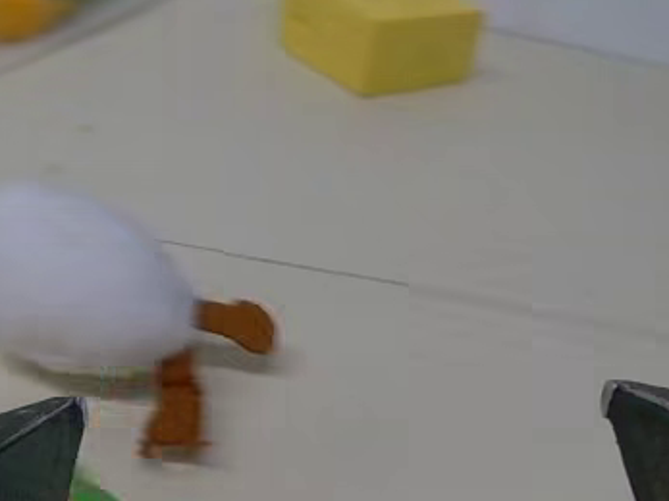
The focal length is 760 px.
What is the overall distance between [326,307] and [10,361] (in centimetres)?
12.3

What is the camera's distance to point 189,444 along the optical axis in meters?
0.227

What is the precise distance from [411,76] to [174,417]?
356 mm

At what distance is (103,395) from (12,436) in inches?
7.08

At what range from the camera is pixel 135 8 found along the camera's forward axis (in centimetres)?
55.3

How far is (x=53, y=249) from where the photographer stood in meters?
0.233

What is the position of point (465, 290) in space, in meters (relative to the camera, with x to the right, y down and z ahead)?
(0.057, 0.018, 0.341)

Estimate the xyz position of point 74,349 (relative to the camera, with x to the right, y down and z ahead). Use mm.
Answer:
(-82, 31, 231)

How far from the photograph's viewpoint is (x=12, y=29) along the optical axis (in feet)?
1.520

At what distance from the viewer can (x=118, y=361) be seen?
0.236m

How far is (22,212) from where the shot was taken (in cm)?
24.1

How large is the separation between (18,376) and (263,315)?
86 mm

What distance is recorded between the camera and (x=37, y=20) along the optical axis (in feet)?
1.560

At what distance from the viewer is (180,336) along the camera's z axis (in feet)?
0.806

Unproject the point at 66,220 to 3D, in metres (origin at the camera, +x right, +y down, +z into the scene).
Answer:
(-0.086, -0.010, 0.241)

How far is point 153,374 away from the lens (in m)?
0.252
